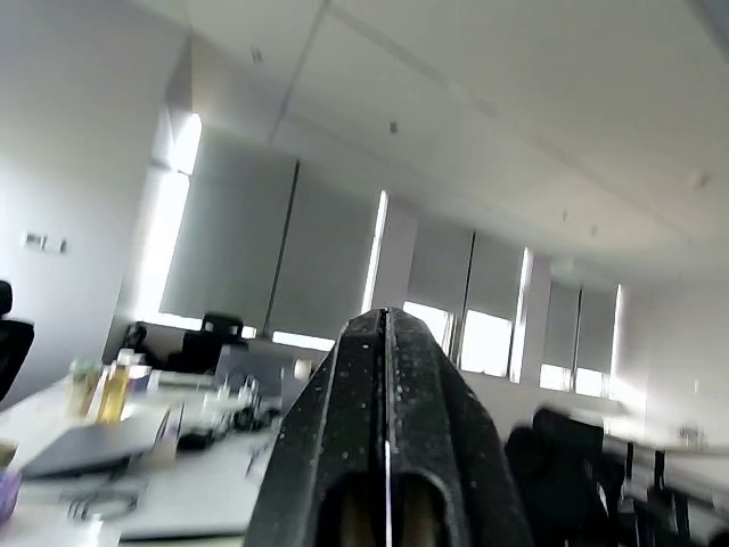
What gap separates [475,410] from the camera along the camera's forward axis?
6.2 centimetres

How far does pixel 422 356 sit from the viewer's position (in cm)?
6.9

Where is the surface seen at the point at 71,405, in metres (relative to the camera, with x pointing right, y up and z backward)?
(-0.877, -0.311, -0.990)

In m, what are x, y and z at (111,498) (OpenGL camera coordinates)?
(-0.478, -0.362, -0.618)

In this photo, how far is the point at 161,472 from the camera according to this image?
0.754 m

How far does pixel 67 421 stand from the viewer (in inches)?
36.90

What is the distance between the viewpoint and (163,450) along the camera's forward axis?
800mm

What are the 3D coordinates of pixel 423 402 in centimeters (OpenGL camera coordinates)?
(0.8, -1.9, -6.1)

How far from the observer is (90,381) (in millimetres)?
1005

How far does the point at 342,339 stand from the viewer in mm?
74

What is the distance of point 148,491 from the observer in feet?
2.196

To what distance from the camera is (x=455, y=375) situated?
67 mm
